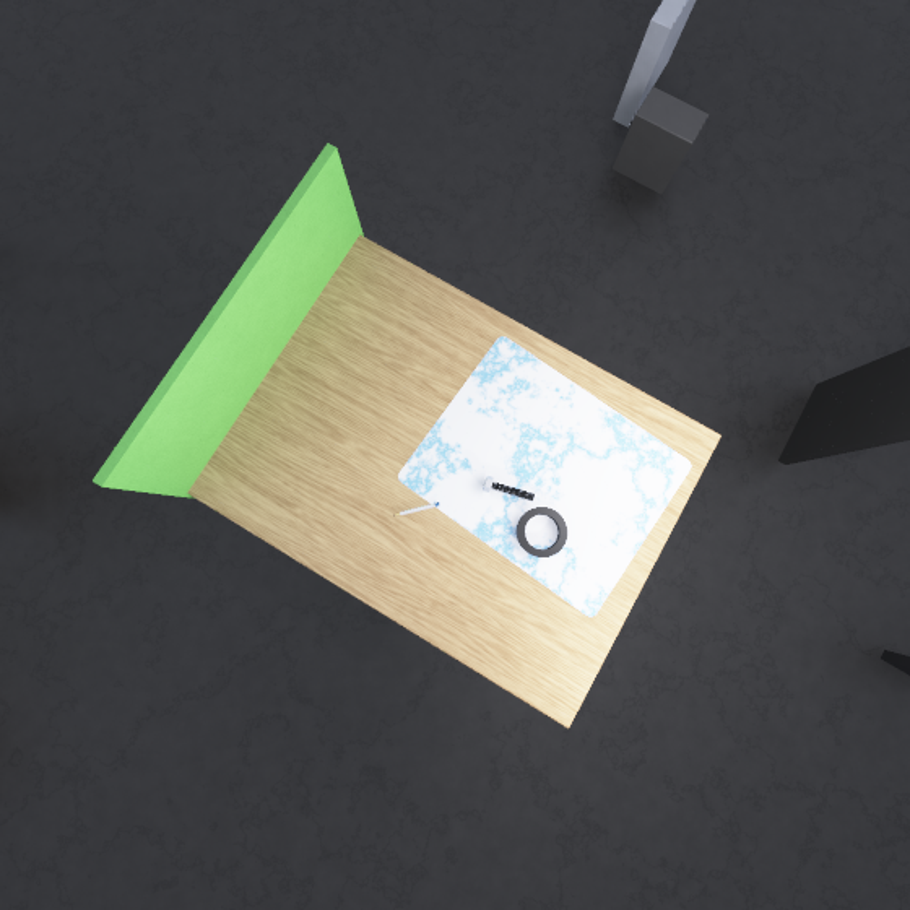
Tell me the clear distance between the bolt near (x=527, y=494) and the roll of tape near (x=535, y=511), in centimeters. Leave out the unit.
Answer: 1.4
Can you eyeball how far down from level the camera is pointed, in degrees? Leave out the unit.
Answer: 82
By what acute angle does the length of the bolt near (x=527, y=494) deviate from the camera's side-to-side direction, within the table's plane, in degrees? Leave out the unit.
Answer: 17
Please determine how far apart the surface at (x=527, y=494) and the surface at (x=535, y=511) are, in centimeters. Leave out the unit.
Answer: 3.9
